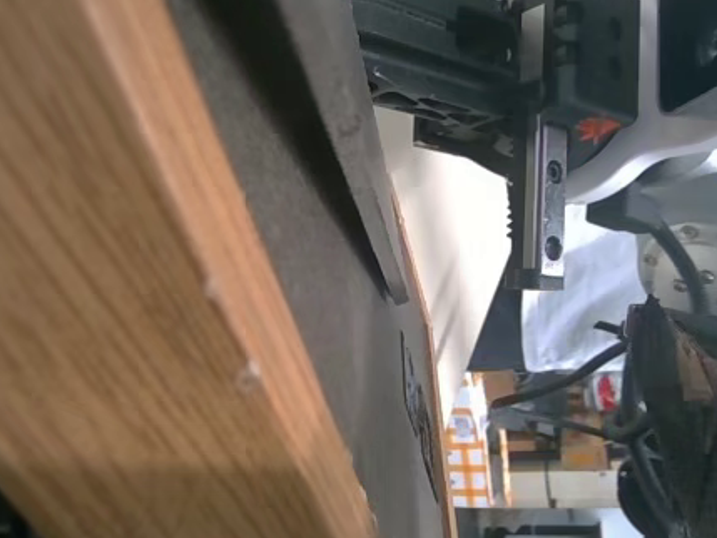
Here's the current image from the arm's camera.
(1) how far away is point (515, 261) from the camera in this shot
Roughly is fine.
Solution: Approximately 6 inches
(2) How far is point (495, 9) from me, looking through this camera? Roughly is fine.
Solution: Approximately 6 inches
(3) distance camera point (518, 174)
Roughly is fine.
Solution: Approximately 6 inches
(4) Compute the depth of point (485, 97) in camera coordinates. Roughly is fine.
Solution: Approximately 6 inches
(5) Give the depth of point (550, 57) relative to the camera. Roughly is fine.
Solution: Approximately 6 inches
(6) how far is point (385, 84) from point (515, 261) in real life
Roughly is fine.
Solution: Approximately 2 inches
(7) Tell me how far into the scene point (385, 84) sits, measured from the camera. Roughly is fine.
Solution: Approximately 6 inches
